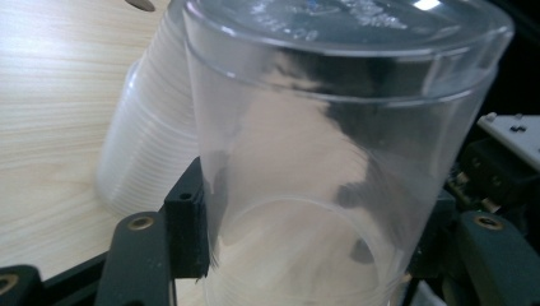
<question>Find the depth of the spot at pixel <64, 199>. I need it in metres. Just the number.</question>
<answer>0.176</answer>
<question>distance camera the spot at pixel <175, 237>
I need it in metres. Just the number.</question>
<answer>0.074</answer>
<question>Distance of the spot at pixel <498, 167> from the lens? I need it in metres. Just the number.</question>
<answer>0.182</answer>
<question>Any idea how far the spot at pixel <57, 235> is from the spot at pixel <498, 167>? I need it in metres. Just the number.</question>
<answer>0.280</answer>
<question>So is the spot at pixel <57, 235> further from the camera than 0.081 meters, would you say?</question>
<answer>yes</answer>
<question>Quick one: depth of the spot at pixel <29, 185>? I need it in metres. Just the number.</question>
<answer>0.170</answer>
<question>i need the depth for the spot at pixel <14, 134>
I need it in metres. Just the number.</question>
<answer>0.185</answer>
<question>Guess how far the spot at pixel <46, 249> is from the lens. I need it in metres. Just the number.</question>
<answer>0.155</answer>
